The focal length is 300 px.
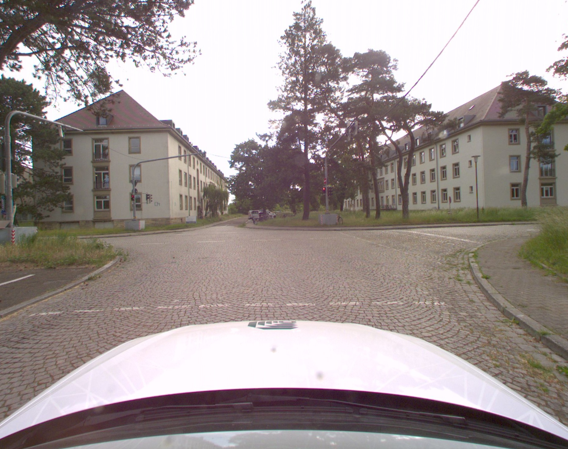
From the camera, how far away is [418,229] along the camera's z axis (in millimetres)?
21557

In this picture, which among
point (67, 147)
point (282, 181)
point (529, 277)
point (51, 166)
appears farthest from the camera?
point (67, 147)

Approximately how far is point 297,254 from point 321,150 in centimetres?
2327

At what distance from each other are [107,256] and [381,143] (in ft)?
67.5

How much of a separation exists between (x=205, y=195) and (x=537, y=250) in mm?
50940

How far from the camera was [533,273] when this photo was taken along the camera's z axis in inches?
264

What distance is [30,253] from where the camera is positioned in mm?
10326

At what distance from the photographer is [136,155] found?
1383 inches

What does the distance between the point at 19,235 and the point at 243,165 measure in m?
37.8

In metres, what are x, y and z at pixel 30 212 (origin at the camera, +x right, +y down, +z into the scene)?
(-25.24, -1.15, 27.93)

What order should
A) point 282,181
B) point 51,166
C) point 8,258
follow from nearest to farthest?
point 8,258, point 282,181, point 51,166

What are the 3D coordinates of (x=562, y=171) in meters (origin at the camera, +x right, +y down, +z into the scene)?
(35.51, -6.85, 39.66)

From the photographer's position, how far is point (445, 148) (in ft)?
153

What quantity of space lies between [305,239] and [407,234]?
5.88 metres

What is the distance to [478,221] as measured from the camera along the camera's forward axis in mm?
25072

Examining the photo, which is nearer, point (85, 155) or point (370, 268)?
point (370, 268)

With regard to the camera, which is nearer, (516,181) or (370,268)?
(370,268)

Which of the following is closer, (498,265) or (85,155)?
(498,265)

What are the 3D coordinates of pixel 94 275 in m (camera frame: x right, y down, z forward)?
(-4.75, 1.25, 7.19)

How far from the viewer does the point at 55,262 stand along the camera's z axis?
8.24 meters

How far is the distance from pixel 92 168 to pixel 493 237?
39.8m

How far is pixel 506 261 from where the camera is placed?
8307 millimetres

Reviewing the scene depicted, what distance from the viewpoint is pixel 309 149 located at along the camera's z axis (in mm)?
31682
